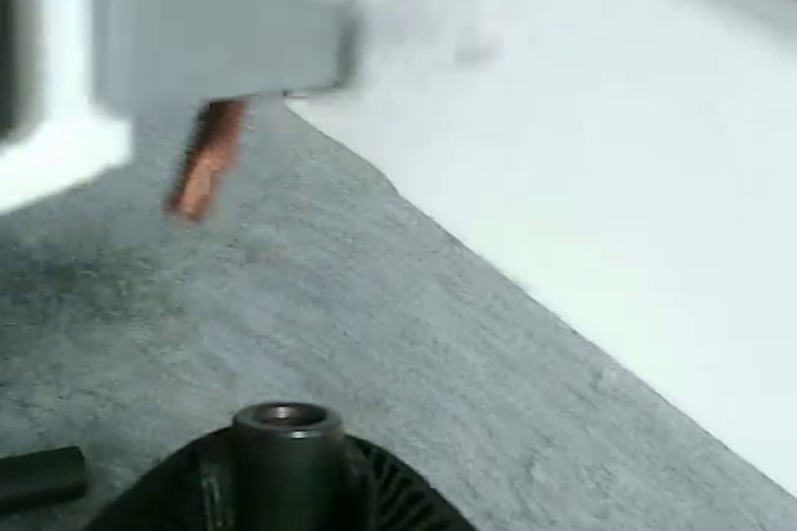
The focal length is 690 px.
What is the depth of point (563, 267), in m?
0.46
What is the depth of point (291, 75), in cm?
11.8
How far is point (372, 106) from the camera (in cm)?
52.6
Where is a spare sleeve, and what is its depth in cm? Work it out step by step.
Pixel: (25, 479)
Opposite edges: (20, 455), (29, 508)
Span in pixels = sqrt((29 - 20)^2 + (508 - 455)^2) = 54 px
Physical span: about 1.6 cm
Distance = focal length * physical span / span in pixels = 690 * 1.6 / 54 = 20.4 cm
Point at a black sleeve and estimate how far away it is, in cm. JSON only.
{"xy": [285, 517], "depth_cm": 10.9}
